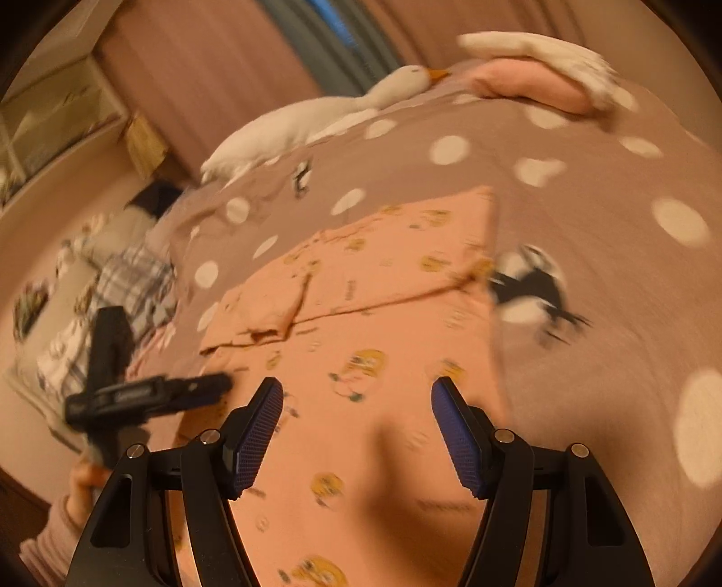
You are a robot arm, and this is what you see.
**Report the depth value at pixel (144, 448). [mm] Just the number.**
62

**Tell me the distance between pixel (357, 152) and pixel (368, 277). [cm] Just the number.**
35.0

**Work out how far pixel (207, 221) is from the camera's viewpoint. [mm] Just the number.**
639

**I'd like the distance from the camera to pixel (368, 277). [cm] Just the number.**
28.1

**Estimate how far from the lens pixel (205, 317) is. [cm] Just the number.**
48.3

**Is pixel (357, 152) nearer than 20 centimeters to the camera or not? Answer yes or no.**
No

